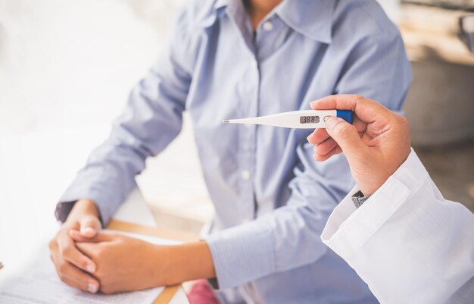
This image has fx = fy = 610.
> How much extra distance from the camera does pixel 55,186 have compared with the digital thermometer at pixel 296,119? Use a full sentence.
From the camera, pixel 55,186 is more distant than the digital thermometer at pixel 296,119 by 8.6 inches.
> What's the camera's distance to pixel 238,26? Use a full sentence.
In this image, the depth of pixel 238,26 is roughly 31.9 inches.
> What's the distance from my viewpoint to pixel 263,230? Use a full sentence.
The depth of pixel 263,230 is 29.2 inches.
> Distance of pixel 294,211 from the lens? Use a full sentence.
Pixel 294,211 has a depth from the camera of 29.6 inches.
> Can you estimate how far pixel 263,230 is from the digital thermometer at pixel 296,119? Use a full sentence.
As the crow flies, the digital thermometer at pixel 296,119 to pixel 263,230 is 8.0 inches.
